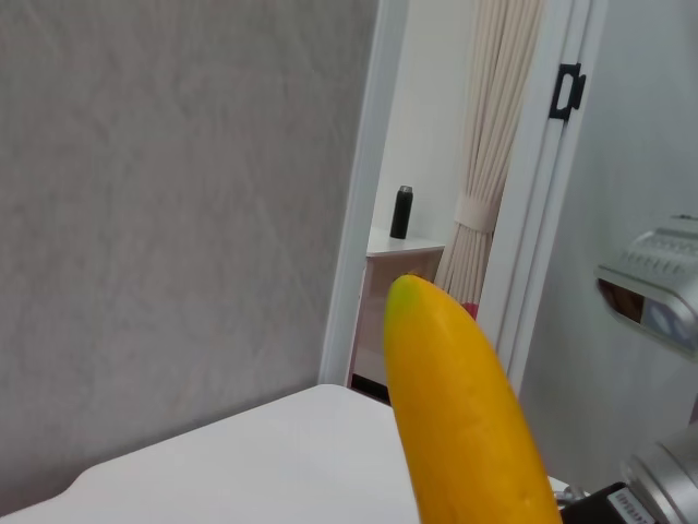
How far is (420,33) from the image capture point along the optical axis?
8.292ft

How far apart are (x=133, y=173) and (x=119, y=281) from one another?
96mm

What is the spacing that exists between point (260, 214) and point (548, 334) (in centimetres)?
123.9

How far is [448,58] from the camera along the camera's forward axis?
246.8 cm

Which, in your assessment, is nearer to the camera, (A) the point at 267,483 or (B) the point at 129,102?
(B) the point at 129,102

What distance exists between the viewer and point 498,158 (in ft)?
7.590

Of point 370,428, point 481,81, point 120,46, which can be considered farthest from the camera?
point 481,81

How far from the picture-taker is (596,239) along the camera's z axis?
1673mm

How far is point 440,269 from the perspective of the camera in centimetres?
248.7

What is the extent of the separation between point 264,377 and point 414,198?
6.220ft

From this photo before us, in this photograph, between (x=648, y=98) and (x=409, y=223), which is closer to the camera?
(x=648, y=98)

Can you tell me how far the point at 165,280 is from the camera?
0.631 m

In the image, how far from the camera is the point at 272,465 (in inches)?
25.78

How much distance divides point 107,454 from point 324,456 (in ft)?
0.694

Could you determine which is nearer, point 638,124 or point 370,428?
point 370,428

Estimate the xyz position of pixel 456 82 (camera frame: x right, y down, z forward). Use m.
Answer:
(0.423, -0.673, 2.459)

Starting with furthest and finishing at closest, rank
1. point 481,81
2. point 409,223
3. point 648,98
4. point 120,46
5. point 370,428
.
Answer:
point 409,223 > point 481,81 > point 648,98 > point 370,428 > point 120,46

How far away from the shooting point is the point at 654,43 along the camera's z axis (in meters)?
1.573

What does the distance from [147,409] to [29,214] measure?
23.9 cm

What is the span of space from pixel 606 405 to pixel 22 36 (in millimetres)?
1604

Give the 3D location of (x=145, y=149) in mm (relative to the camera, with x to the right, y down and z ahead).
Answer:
(-169, -100, 575)

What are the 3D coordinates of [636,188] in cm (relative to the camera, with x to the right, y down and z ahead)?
(71.4, -18.6, 162.6)

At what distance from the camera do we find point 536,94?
165.9cm
